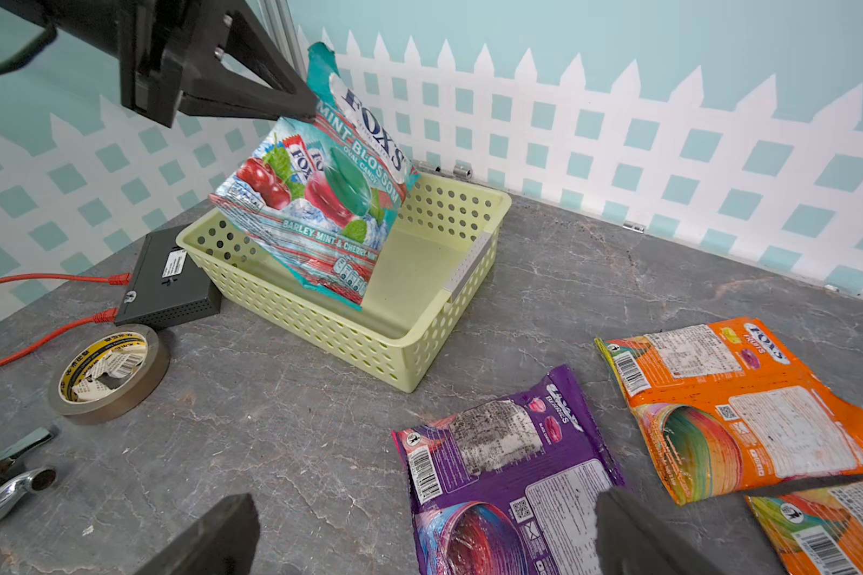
Determine how far the end effector tips are from the pale yellow-green perforated plastic basket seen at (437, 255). Tell me briefly.
14.9 inches in a straight line.
Which is nearer to the fingertips of the gripper, the tape roll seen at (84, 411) or the purple candy bag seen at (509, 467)? Tell me briefly.
the purple candy bag
What lateral offset separates the small black box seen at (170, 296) from the gripper's fingertips? Tell me briefly.
11.5 inches to the left, approximately.
how far do the fingers have to go forward to get to the small black box
Tell me briefly.
Approx. 12.3 inches.
